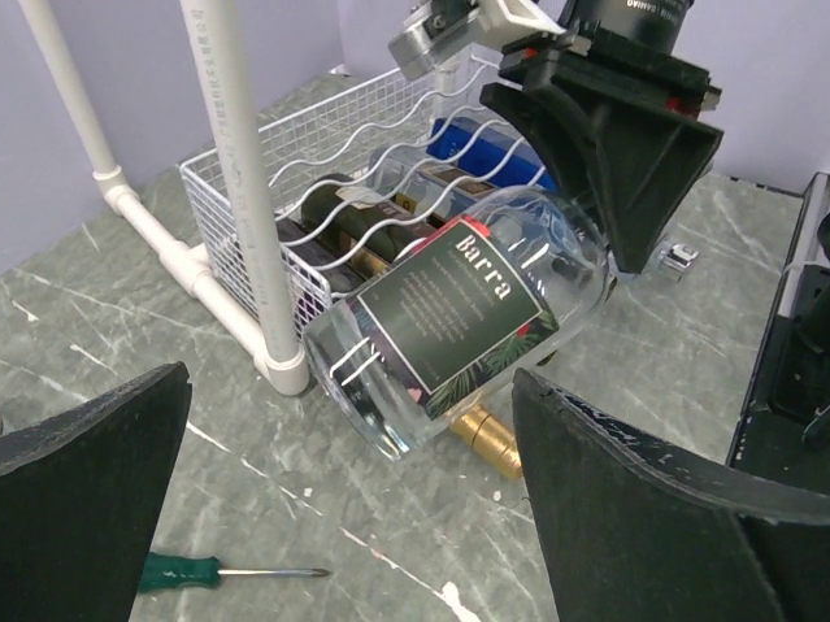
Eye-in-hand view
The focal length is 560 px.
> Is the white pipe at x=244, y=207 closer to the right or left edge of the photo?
left
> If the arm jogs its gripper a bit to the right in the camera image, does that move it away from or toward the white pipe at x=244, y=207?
away from
